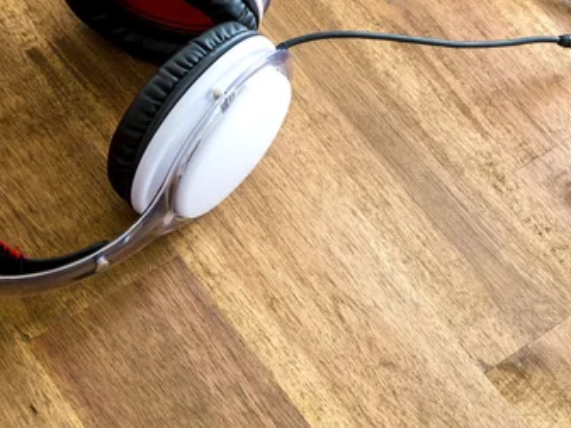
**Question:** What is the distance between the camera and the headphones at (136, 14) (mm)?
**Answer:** That's 790 mm.

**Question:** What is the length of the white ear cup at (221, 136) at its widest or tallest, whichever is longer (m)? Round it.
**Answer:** 0.08 m or so.

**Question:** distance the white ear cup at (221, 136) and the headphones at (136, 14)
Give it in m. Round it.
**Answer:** About 0.09 m, straight-line.

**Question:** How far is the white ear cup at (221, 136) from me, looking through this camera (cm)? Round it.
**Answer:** 72 cm, roughly.

